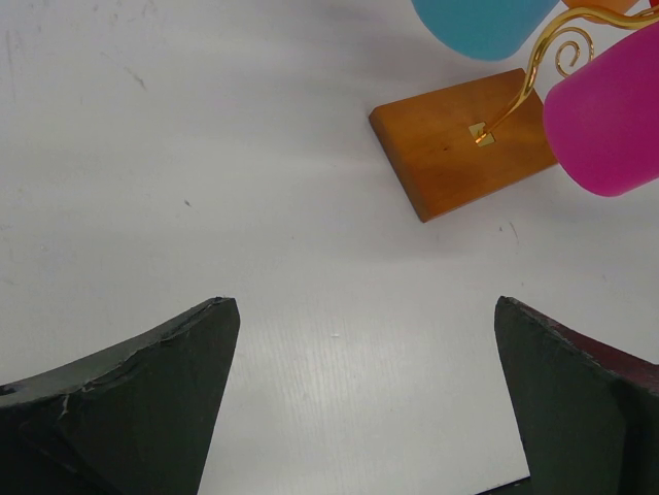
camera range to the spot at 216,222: 37.7 cm
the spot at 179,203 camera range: 37.4 cm
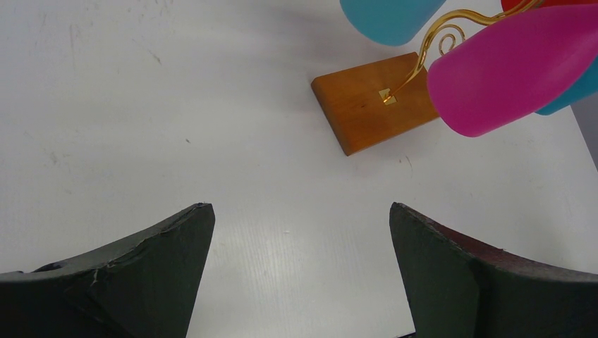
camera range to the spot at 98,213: 31.7 cm
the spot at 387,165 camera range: 45.4 cm
